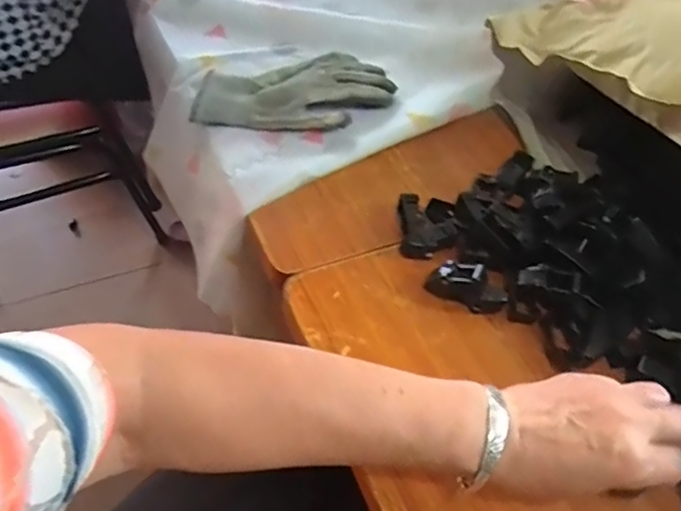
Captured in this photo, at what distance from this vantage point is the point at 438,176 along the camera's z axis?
0.591m

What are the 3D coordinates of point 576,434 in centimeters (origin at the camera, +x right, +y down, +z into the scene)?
(14.2, 10.8, 34.7)

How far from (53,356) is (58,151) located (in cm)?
81.3

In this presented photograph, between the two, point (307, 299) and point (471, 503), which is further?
point (307, 299)

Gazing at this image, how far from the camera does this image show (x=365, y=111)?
610mm

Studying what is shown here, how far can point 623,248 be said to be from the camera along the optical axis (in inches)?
18.73

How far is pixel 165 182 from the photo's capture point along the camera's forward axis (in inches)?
26.56

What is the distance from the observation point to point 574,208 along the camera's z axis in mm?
526

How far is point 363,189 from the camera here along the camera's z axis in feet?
1.837

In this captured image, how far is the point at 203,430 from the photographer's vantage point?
1.025 feet

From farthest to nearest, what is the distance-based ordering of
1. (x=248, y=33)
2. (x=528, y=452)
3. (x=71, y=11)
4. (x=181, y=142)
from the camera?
(x=71, y=11) → (x=248, y=33) → (x=181, y=142) → (x=528, y=452)

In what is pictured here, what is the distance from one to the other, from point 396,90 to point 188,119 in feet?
0.753

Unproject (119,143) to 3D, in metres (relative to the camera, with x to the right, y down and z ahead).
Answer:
(-0.388, -0.198, 1.017)

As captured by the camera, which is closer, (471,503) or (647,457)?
(647,457)

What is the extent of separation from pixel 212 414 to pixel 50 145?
814 millimetres

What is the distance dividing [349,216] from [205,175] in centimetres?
15.7

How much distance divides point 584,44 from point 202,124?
398 mm

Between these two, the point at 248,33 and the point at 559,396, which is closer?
the point at 559,396

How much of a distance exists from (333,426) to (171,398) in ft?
0.300

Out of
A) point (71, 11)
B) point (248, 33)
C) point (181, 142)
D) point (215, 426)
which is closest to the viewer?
point (215, 426)

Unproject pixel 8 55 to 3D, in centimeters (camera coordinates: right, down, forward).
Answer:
(-46.6, -28.0, 80.9)

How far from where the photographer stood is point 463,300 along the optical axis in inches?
19.08

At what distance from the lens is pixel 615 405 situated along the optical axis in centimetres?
35.2
